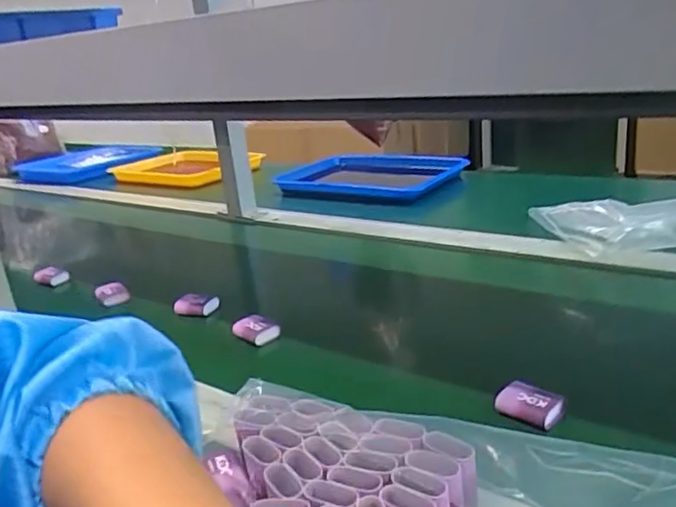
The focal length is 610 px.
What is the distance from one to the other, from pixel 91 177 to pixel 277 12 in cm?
134.1

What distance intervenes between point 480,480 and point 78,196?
4.157 ft

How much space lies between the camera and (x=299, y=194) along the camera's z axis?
1.174m

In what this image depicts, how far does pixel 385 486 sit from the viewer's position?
0.352 meters

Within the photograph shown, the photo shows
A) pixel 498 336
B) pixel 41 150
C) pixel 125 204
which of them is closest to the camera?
pixel 498 336

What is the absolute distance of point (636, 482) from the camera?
1.104 ft

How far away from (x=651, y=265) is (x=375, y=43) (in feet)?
1.502

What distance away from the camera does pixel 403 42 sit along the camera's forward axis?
1.286 ft

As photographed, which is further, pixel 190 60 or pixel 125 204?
pixel 125 204

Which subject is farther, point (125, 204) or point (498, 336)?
point (125, 204)

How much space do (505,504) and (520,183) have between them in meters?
0.866

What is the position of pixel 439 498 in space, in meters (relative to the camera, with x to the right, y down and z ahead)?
(0.057, 0.136, 0.338)

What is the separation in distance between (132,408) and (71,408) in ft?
0.083

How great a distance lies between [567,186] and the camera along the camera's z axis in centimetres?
105.7

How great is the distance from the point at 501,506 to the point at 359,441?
0.097m

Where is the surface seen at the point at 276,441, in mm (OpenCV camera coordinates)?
(-41, 125, 404)

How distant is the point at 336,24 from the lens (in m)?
0.386

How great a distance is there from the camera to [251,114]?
1.612 ft

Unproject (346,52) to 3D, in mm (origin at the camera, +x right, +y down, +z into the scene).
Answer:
(6, -140, 422)

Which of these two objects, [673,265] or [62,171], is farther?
[62,171]

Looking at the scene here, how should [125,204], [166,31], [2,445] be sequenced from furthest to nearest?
1. [125,204]
2. [166,31]
3. [2,445]

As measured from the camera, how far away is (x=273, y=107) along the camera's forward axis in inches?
18.27

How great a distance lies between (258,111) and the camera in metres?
0.479
